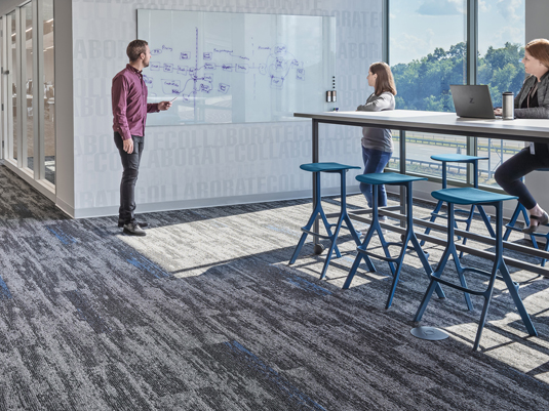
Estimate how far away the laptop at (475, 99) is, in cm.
403.9
